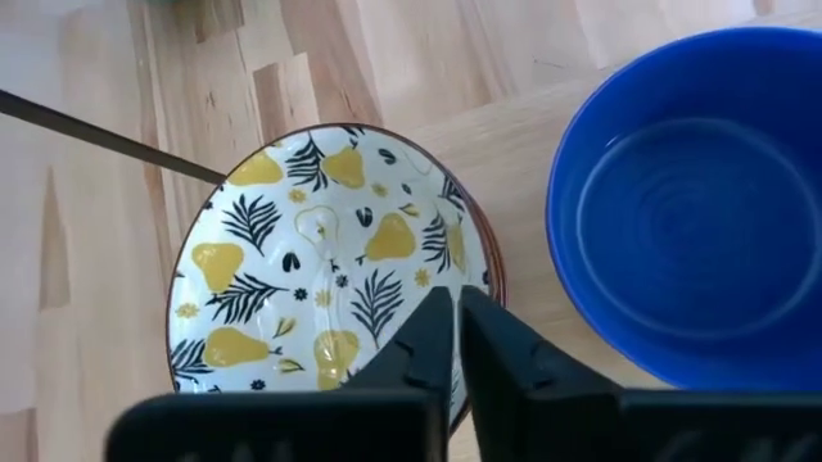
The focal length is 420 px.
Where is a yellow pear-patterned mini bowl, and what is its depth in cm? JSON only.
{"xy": [335, 229], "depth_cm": 17.9}
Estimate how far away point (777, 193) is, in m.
0.160
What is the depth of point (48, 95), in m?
0.352
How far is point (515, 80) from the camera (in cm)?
24.1
